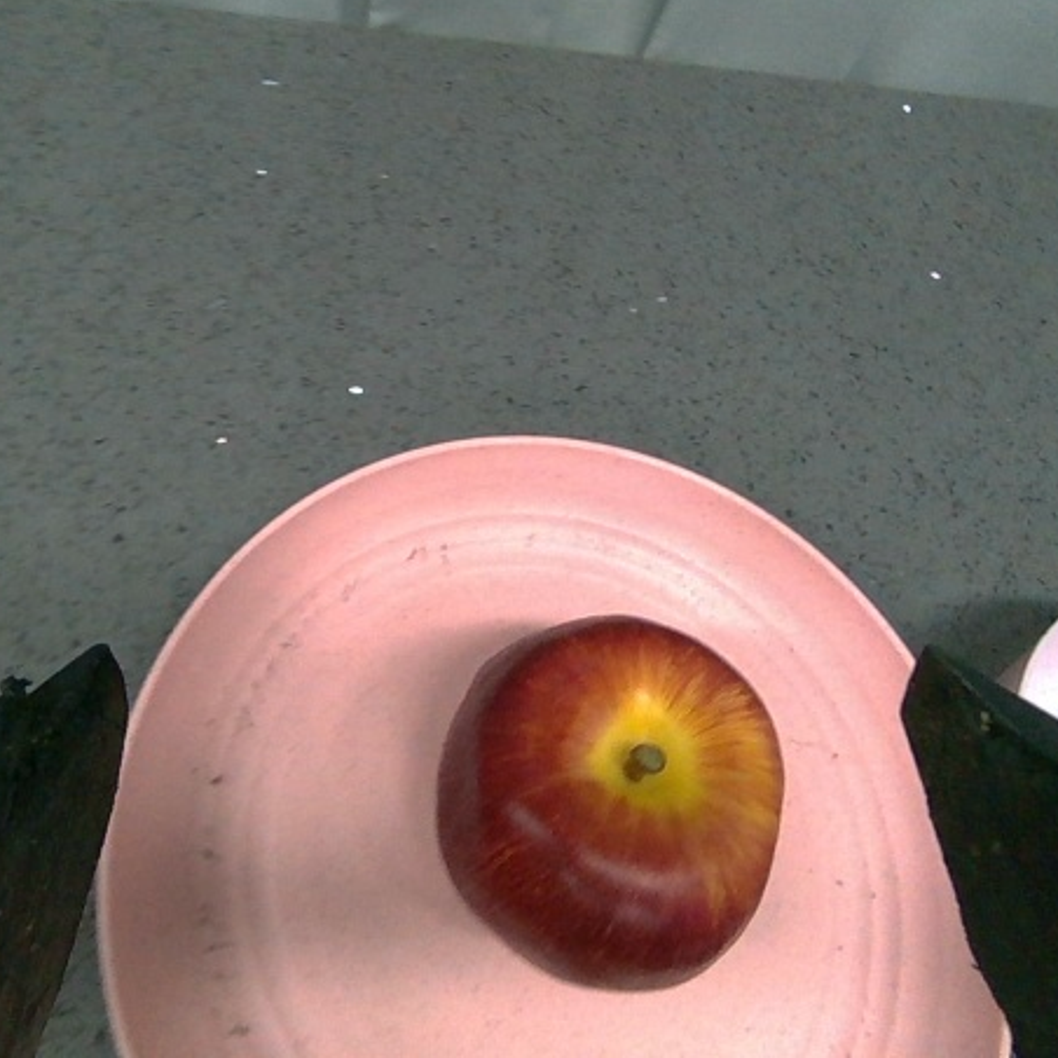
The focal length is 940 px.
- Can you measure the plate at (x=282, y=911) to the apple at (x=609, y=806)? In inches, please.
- about 3.7 in
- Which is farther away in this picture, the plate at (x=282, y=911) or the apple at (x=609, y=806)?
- the plate
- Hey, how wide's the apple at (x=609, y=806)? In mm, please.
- about 71 mm
